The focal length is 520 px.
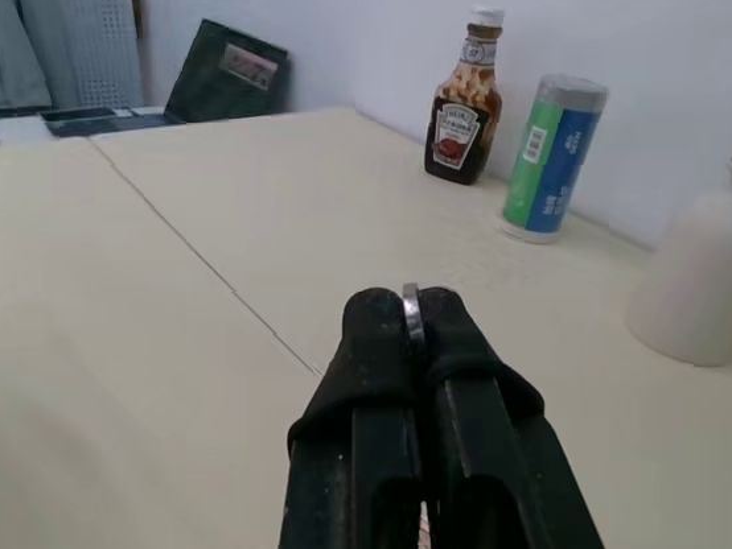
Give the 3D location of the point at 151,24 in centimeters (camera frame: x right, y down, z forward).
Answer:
(-53.5, -62.5, 126.8)

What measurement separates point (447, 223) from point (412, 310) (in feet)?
1.476

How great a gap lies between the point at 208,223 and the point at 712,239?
39.0 cm

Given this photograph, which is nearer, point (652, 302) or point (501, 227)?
point (652, 302)

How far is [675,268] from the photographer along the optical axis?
37.5 cm

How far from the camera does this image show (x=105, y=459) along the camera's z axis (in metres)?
0.252

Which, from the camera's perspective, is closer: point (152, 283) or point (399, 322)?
point (399, 322)

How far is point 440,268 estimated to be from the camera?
455 millimetres

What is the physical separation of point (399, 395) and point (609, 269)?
487 millimetres

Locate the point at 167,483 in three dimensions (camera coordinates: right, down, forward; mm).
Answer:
(-96, 101, 247)

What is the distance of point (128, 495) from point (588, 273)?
16.21 inches

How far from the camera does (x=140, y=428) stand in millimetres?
271

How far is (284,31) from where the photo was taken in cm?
88.2

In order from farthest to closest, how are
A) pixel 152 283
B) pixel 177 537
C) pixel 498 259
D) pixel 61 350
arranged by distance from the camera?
pixel 498 259 → pixel 152 283 → pixel 61 350 → pixel 177 537

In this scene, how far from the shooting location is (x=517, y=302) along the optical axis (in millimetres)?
427

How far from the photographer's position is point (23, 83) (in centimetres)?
109.6

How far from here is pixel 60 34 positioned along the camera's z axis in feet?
3.738

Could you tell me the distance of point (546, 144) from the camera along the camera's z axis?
46.7 centimetres

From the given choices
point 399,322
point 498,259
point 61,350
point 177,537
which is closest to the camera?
point 399,322

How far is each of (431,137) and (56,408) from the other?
47.4 centimetres

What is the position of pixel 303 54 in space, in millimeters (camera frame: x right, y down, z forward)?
(-105, -368, 863)

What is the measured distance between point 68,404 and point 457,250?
0.338m

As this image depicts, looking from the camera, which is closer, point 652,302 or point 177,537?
point 177,537
